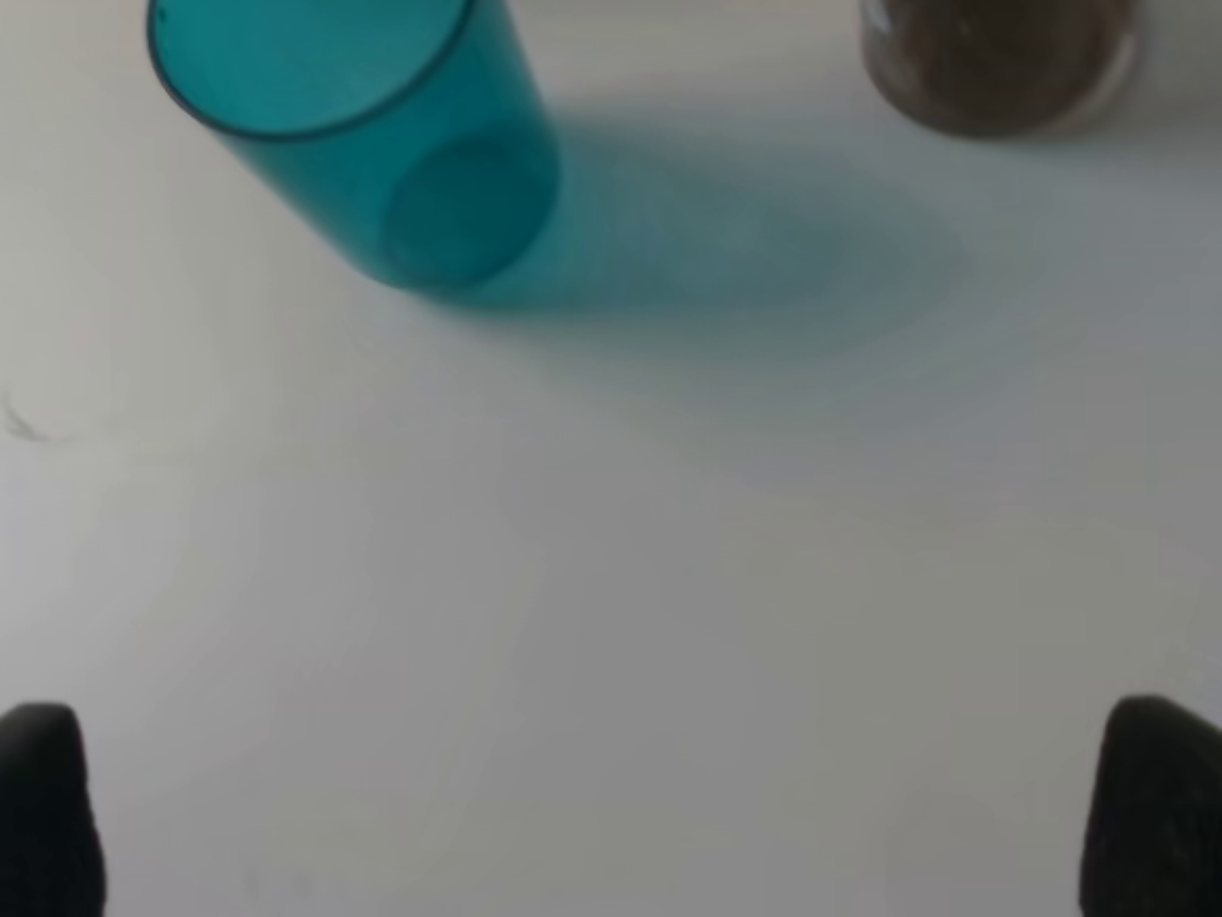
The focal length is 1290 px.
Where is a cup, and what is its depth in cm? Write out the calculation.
Position in the image: (427, 153)
Edges: (218, 137), (513, 30)
Size in the image = √((513 − 218)² + (137 − 30)²) = 314 px
True size ≈ 7.1 cm
Distance from the camera = focal length × true size ÷ size in the image = 1290 × 7.1 ÷ 314 = 29.2 cm
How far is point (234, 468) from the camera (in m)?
0.35
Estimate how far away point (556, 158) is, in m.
0.34
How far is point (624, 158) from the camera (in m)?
0.34
